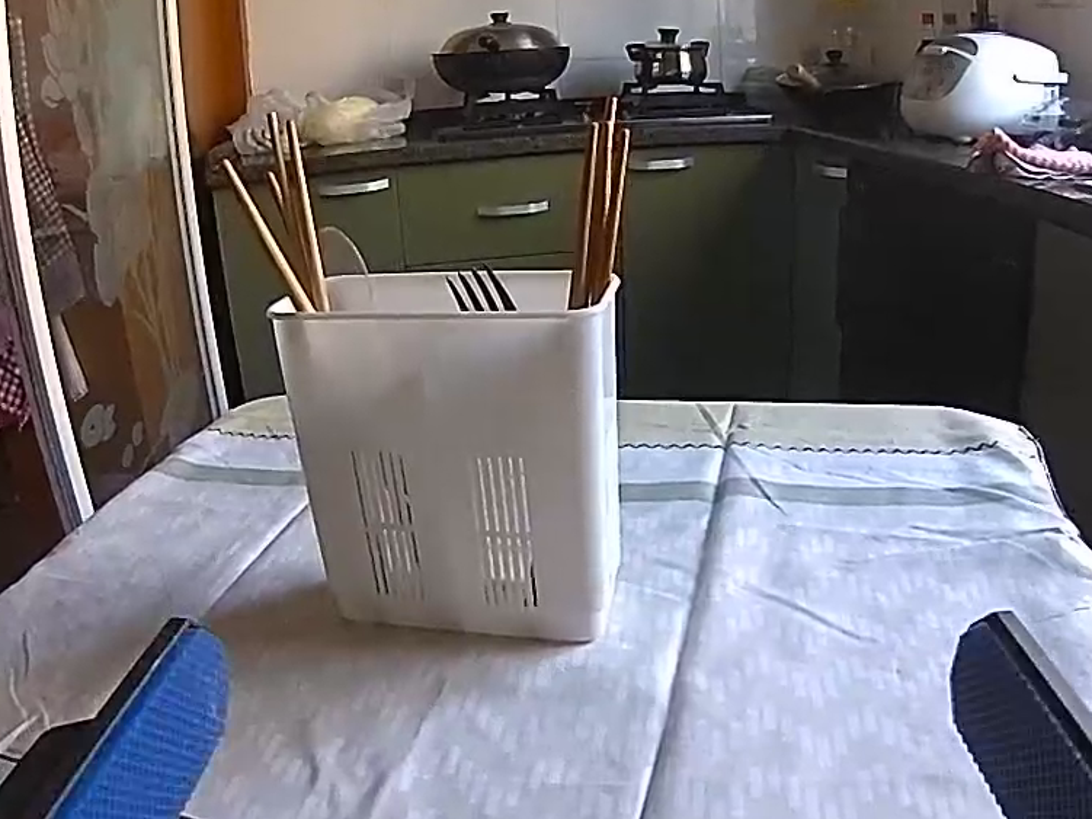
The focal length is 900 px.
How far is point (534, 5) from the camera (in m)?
2.266
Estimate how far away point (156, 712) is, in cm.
9.2
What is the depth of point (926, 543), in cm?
46.1
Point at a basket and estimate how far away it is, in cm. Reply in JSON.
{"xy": [452, 440], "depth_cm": 37.1}
